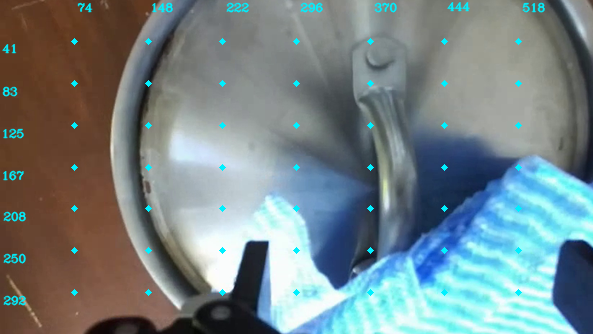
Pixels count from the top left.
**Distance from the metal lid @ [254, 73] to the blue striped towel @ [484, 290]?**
approx. 105 millimetres

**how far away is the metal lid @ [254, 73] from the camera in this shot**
approx. 188 millimetres

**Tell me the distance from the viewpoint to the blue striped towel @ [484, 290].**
approx. 159 millimetres

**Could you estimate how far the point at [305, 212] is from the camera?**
approx. 198 millimetres

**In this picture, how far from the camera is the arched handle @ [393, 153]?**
approx. 167 millimetres

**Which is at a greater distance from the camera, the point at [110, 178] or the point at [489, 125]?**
the point at [110, 178]

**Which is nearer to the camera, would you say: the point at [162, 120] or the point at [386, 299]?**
the point at [386, 299]

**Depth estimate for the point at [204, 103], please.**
approx. 192 millimetres

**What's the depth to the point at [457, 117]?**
approx. 192 millimetres

